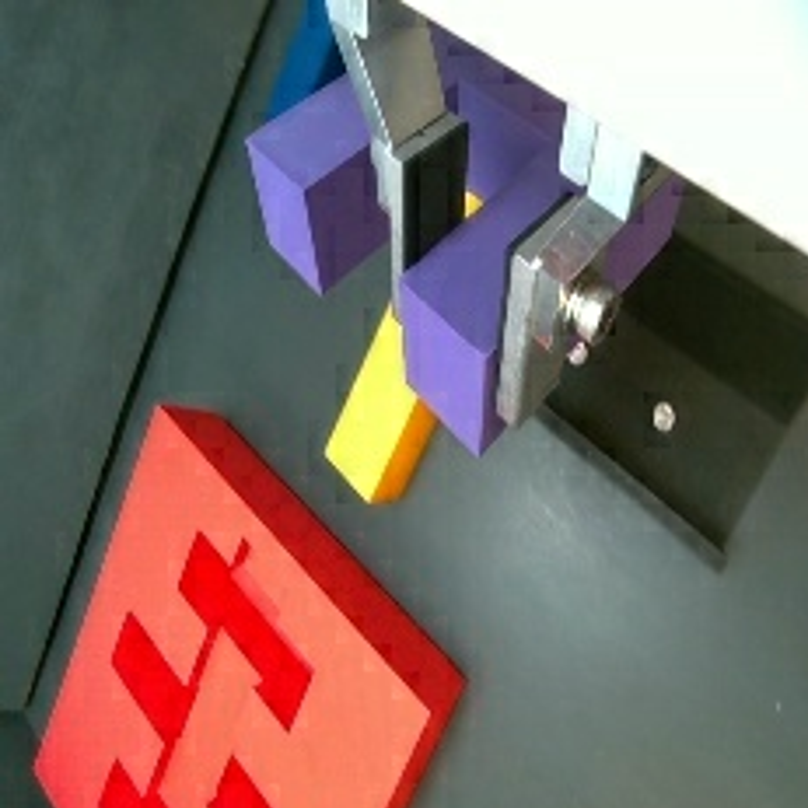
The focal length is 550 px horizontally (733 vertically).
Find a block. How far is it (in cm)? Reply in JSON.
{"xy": [379, 435], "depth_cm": 30.5}
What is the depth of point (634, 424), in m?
0.280
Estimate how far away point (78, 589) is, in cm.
45.9
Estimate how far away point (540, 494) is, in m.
0.305
